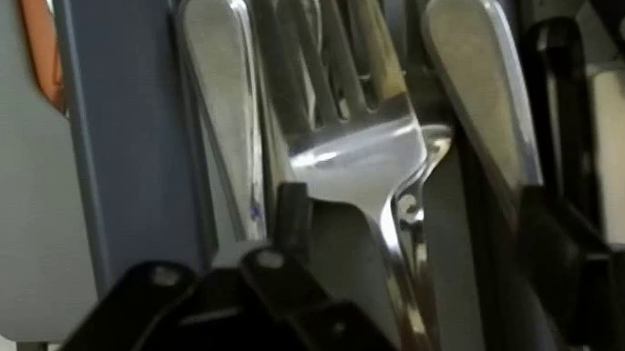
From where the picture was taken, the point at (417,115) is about 20.3cm away.
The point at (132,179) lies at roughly 20.2cm from the camera.
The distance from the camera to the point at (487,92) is 19.1cm.
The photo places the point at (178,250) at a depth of 21.5cm.
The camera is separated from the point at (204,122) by 22.0cm.
